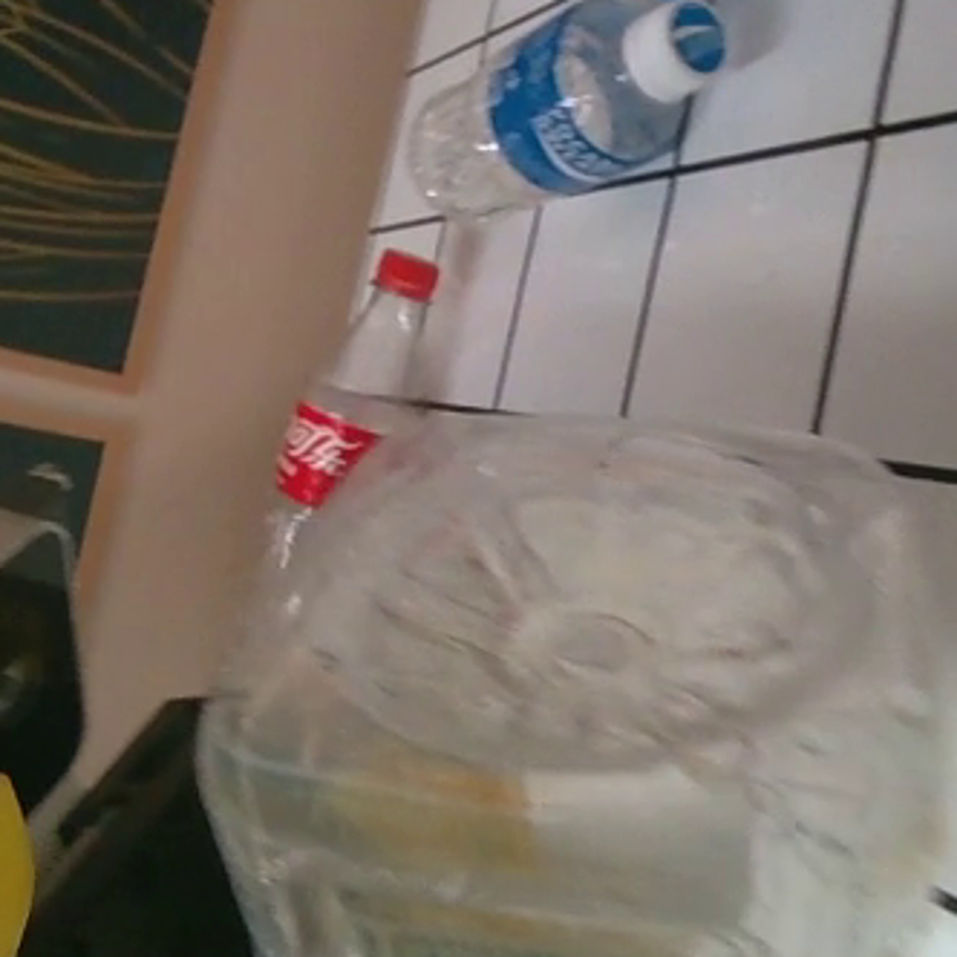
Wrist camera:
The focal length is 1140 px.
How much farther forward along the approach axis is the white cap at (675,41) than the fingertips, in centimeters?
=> 32.2 cm
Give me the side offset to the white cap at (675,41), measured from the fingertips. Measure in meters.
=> right by 0.049 m
